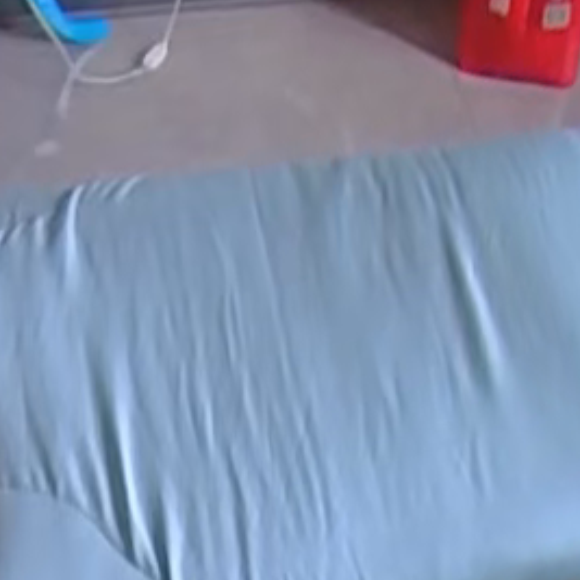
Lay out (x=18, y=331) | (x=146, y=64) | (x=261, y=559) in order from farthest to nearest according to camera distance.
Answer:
(x=146, y=64) → (x=18, y=331) → (x=261, y=559)

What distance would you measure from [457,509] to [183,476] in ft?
0.615

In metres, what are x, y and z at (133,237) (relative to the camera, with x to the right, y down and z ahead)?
(-0.121, -0.040, 0.967)

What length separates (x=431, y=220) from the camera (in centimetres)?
97.7

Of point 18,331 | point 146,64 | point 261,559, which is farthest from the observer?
point 146,64

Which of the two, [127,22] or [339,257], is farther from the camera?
[127,22]

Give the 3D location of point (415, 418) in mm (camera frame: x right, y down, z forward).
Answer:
(88, 90, 860)

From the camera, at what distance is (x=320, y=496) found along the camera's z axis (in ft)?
2.663

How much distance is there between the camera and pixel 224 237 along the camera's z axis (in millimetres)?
955

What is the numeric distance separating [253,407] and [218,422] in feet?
0.098

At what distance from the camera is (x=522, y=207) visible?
3.226 feet

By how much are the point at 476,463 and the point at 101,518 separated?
0.841ft

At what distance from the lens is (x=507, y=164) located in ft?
3.315

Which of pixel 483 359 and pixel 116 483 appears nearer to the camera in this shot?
pixel 116 483

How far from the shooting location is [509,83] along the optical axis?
203.0cm

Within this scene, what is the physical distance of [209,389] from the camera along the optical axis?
888mm

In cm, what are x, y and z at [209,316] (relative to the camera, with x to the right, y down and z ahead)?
(-6.0, 2.0, 93.0)

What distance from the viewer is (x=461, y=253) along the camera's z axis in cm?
96.5

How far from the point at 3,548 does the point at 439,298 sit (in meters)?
0.371

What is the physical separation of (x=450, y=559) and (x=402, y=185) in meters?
0.316

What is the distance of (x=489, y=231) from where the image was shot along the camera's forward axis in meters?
0.976

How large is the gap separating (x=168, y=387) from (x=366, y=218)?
0.213 meters

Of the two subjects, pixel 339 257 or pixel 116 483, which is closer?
pixel 116 483
